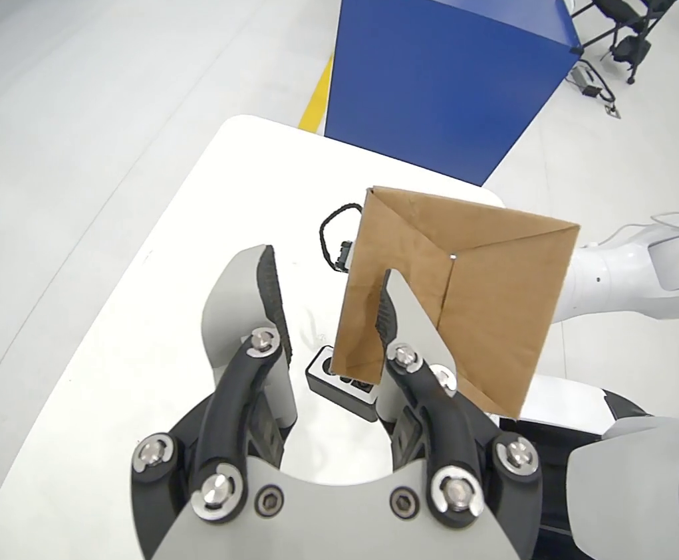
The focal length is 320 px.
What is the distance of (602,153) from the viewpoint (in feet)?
6.290

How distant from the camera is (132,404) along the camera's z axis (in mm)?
396

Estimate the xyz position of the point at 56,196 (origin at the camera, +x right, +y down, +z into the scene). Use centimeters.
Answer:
(-118.0, -34.8, 125.4)

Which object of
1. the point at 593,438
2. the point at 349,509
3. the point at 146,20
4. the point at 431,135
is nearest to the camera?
the point at 349,509

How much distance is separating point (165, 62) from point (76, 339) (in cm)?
157.0

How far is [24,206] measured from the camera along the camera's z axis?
1.215m

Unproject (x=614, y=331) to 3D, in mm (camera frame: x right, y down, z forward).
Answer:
(1215, 228, 1362)

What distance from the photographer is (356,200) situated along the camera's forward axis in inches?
23.35

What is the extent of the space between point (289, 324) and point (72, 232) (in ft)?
4.106

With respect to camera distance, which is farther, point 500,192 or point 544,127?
point 544,127

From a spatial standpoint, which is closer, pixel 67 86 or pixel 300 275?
pixel 300 275

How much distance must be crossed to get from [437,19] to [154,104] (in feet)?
4.714

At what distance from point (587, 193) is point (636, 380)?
1018 mm

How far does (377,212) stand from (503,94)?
3.279ft

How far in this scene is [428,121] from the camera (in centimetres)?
101.0

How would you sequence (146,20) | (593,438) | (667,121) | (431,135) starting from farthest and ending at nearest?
1. (667,121)
2. (146,20)
3. (431,135)
4. (593,438)

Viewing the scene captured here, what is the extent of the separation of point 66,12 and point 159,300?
260.3 centimetres

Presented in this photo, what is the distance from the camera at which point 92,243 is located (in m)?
1.196

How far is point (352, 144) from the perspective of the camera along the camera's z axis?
3.796ft

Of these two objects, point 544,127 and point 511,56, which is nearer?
point 511,56

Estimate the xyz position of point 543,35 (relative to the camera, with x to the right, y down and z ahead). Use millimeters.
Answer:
(501, -602, 744)

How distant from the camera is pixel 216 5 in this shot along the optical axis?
199.9 cm

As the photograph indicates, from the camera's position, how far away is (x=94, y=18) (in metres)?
1.782
